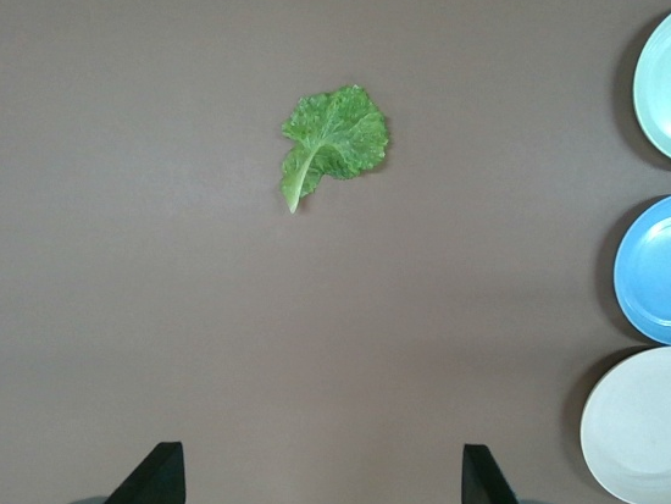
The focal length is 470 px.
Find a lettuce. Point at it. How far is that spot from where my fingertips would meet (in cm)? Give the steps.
Where the fingertips would meet: at (323, 470), depth ≈ 16.4 cm
Lettuce: at (337, 128), depth ≈ 59.1 cm
Forward = object depth - fingertip depth = 59.1 - 16.4 = 42.7 cm
Right of the fingertips ≈ -0.9 cm
Down from the fingertips ≈ -26.6 cm
Distance = √(forward² + right² + down²) = √(42.7² + (-0.9)² + (-26.6)²) = 50.3 cm
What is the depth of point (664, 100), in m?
0.576
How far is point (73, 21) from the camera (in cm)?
58.7
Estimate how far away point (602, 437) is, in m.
0.645
